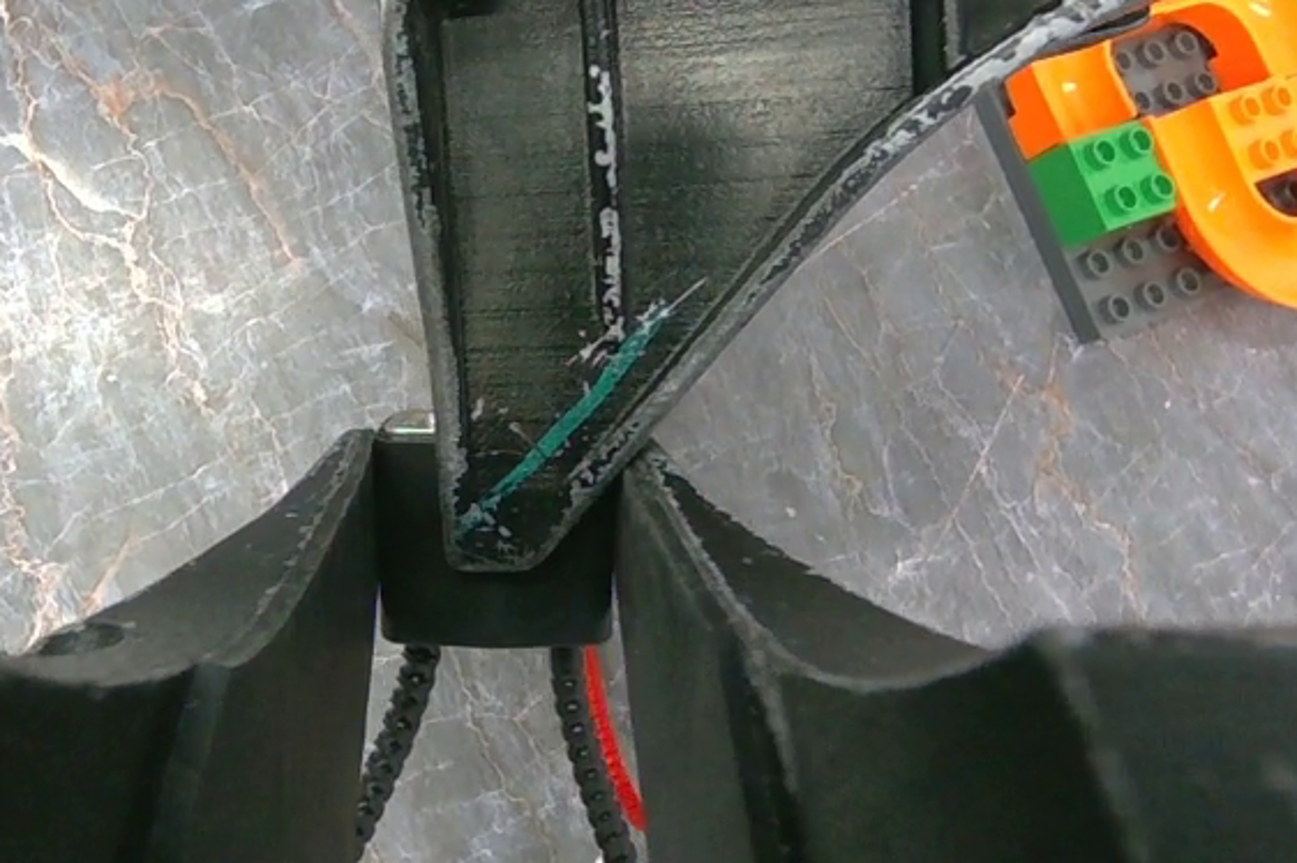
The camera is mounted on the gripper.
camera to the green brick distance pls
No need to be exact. 12 inches
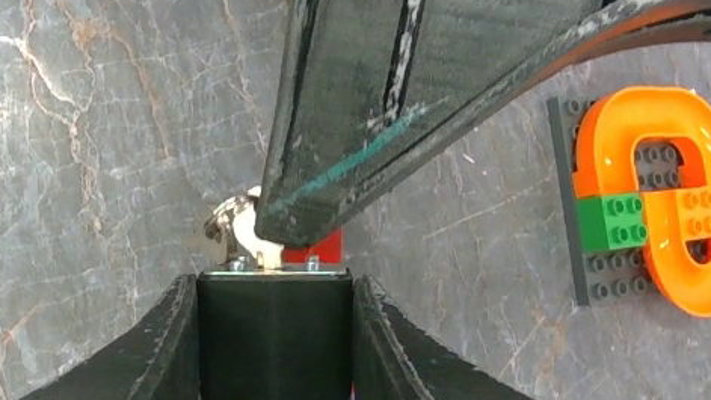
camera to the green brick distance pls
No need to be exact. 15 inches
